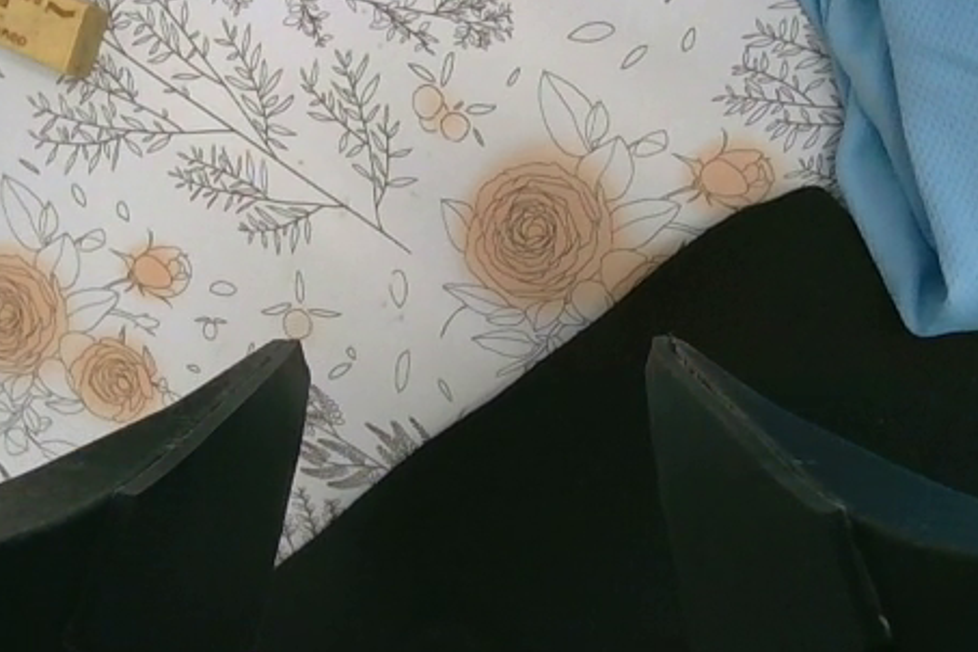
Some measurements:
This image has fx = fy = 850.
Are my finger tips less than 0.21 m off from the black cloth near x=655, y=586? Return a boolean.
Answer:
True
